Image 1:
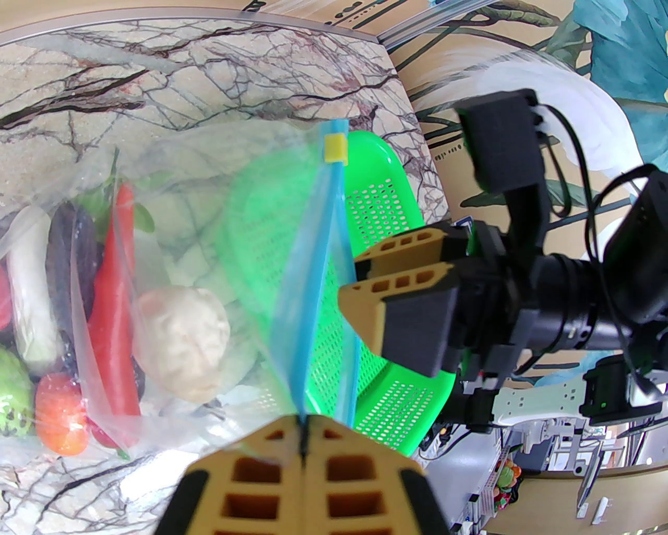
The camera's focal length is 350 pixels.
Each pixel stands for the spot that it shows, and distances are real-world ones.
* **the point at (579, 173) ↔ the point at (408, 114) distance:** 15.9 inches
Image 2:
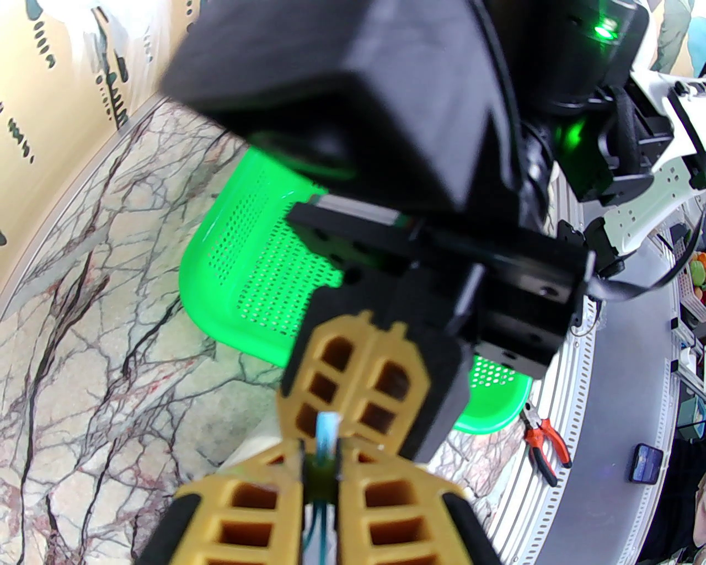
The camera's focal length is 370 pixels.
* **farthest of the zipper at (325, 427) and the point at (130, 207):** The point at (130, 207)
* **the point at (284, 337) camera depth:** 15.7 inches
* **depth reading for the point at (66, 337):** 13.9 inches
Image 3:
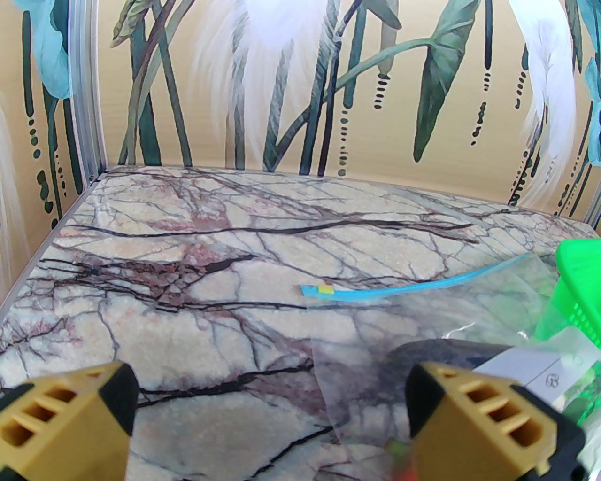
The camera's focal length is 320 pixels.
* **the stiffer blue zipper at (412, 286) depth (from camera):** 10.9 inches
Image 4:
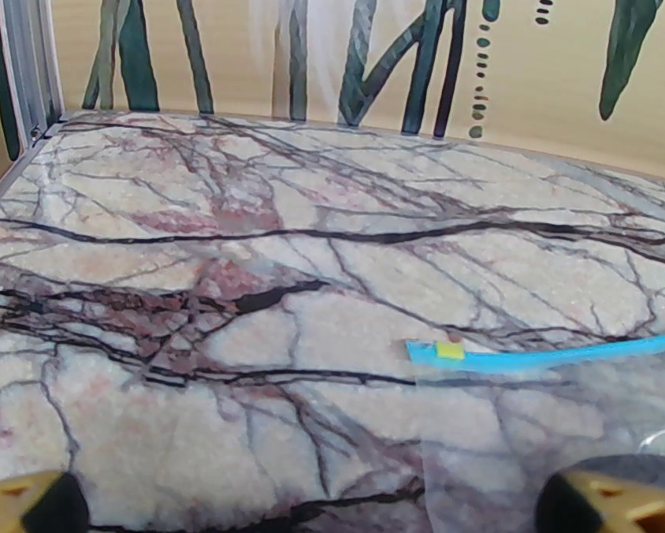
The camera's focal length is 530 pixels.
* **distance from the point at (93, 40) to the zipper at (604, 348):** 17.9 inches
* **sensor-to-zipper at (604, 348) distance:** 10.2 inches
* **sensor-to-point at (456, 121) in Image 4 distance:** 17.2 inches
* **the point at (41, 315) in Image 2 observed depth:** 13.9 inches
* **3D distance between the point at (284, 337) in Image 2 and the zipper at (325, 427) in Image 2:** 12.4 inches
